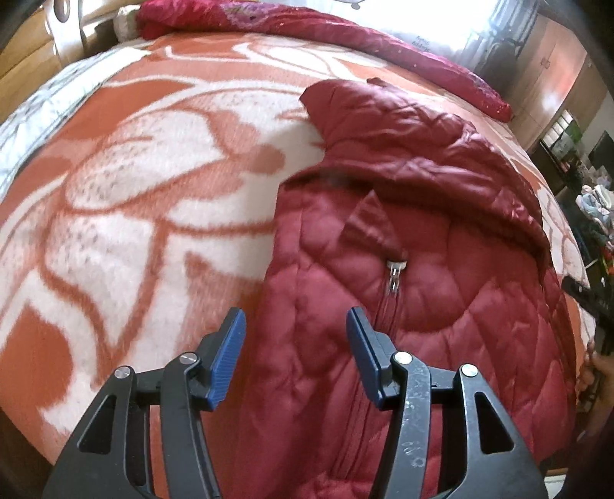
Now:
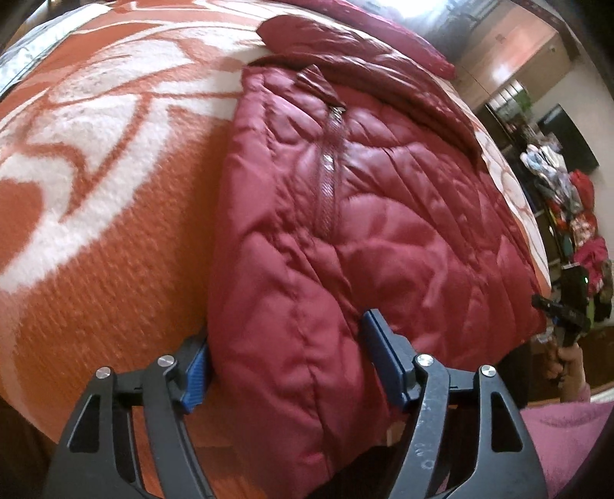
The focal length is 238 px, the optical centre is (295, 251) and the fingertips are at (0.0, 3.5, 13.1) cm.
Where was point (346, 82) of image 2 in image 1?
[409, 200]
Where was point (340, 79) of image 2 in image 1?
[401, 196]
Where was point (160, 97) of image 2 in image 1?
[177, 234]
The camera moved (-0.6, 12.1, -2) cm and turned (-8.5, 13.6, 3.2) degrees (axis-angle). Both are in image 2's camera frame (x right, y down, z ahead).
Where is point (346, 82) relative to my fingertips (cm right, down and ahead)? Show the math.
Same point in image 1: (409, 200)
Lens distortion: too large to triangulate
Depth ≈ 21.9 cm
Right of the camera ≈ 5.9 cm
Down from the camera ≈ -19.6 cm
From the fingertips = (right, down, depth) - fingertips = (5.9, -19.6, 21.9) - (0.0, 3.5, 13.1) = (5.9, -23.1, 8.8) cm
Between the fingers? no
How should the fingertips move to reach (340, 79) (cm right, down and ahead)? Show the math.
Same point in image 1: (401, 196)
Lens distortion: too large to triangulate
Depth ≈ 21.5 cm
Right of the camera ≈ 5.1 cm
Down from the camera ≈ -19.7 cm
From the fingertips = (right, down, depth) - fingertips = (5.1, -19.7, 21.5) - (0.0, 3.5, 13.1) = (5.1, -23.2, 8.4) cm
Between the fingers? no
